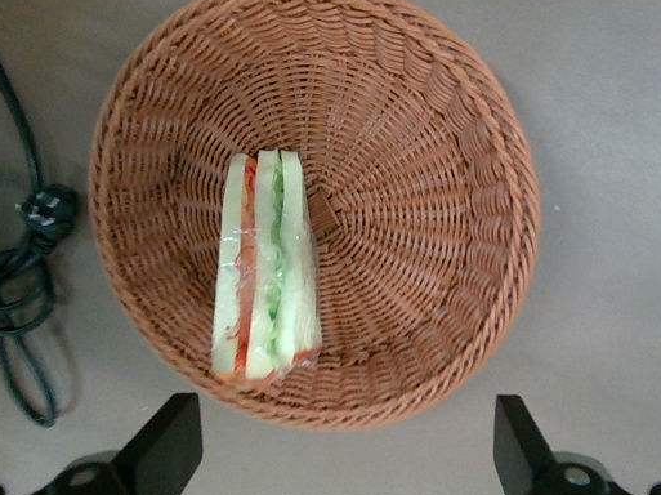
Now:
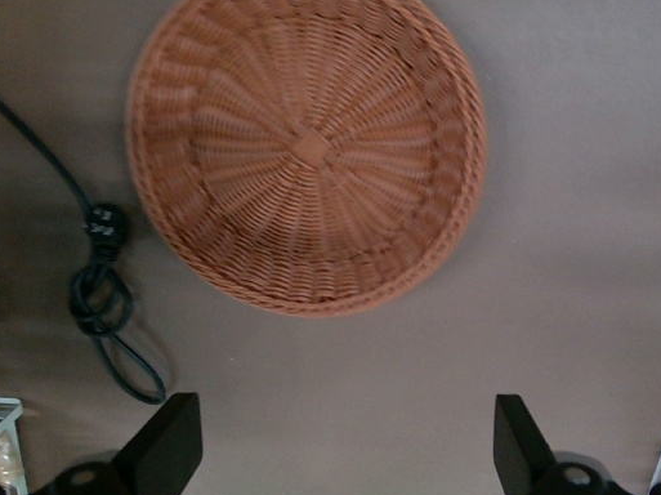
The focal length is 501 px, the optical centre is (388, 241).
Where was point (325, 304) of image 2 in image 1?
[261, 405]
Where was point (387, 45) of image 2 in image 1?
[446, 128]
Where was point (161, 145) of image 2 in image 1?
[136, 148]
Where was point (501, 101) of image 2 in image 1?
[562, 240]
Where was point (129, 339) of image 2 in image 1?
[38, 344]
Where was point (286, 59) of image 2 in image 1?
[321, 102]
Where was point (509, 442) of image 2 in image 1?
on the gripper
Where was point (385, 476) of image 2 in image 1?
out of view
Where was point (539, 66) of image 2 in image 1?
[623, 216]
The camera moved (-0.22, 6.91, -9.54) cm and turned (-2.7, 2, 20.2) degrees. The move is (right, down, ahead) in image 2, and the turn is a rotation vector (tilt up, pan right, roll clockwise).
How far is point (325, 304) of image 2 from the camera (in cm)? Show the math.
Same point in image 1: (261, 405)
Lens distortion: small
Without the rotation = (261, 405) rotated by (2.7, -2, -20.2) degrees = (305, 417)
Disparity in y = 417 - 304 = 113 px
Pixels from centre = 417 - 241 = 176 px
Depth = (focal length * move down - pixels from centre * move ahead) / disparity = (501 * 6.91 - 176 * (-9.54)) / 113 = (3461.91 - (-1679.04)) / 113 = 5140.95 / 113 = 45.5 cm
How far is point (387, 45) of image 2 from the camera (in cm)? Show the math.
Same point in image 1: (446, 128)
Lens distortion: small
Without the rotation = (446, 128) rotated by (2.7, -2, -20.2) degrees = (382, 93)
Disparity in y = 93 - 45 = 48 px
Pixels from centre = 93 - 241 = -148 px
Depth = (focal length * move down - pixels from centre * move ahead) / disparity = (501 * 6.91 - (-148) * (-9.54)) / 48 = (3461.91 - 1411.92) / 48 = 2049.99 / 48 = 42.7 cm
